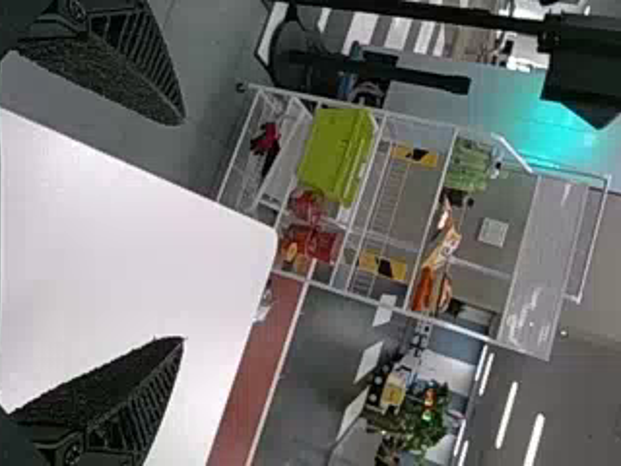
Looking through the camera, the point at (x=422, y=288) is about 5 ft away.
The point at (x=35, y=98) lies at roughly 4 ft from the camera.
Going straight from the point at (x=321, y=154) to the point at (x=422, y=288) covers 2 ft.
Seen from the camera, of the point at (x=371, y=37) and the point at (x=354, y=175) the further one is the point at (x=371, y=37).
In camera coordinates, the point at (x=394, y=140) has a depth of 7 ft.
Of the point at (x=321, y=154) and the point at (x=66, y=284), the camera is closer to the point at (x=66, y=284).
From the point at (x=354, y=175) to the point at (x=66, y=284) it is 5 ft.
